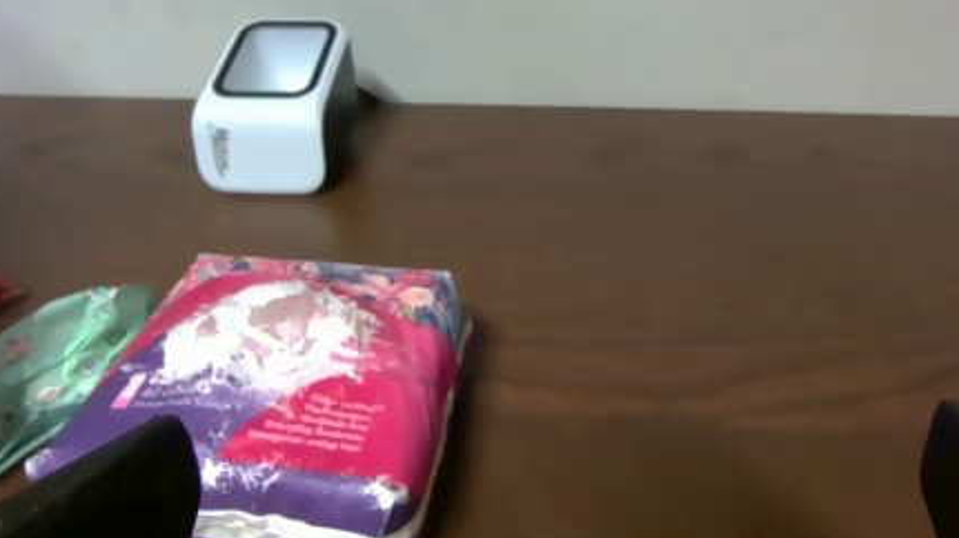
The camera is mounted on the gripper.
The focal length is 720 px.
### How far left/right must the TCP travel to sit in line with the mint-green packet at (7, 392)?
Left 22.1 centimetres.

### How far forward, along the gripper's axis, is the mint-green packet at (7, 392) from the tips of the jaws?
16.1 centimetres.

